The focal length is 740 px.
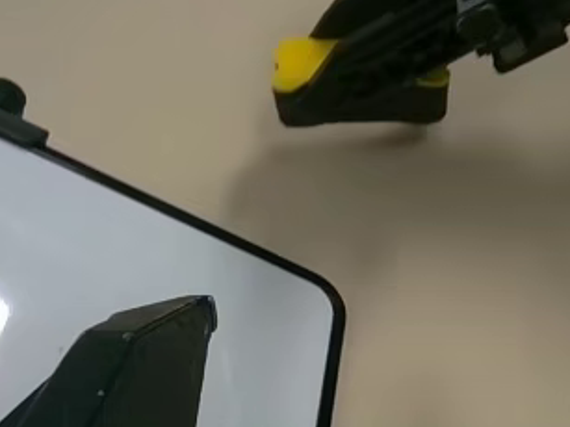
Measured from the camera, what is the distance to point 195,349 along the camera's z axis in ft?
0.329

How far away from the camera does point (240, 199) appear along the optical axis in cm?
32.8

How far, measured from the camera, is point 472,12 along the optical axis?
228 millimetres

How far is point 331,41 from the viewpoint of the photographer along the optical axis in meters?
0.288

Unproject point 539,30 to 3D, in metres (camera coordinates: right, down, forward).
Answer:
(0.088, -0.064, 0.247)

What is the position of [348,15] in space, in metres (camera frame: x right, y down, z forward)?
(0.024, -0.075, 0.282)

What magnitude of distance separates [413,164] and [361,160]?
2.4 centimetres

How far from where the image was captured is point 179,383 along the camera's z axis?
9.0cm

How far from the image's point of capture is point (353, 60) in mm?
274

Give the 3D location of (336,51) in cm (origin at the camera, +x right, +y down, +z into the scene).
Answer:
(2.0, -6.1, 28.0)

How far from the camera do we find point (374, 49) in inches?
10.60

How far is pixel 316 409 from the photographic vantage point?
0.723 ft

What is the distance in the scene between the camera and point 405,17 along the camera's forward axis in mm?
264
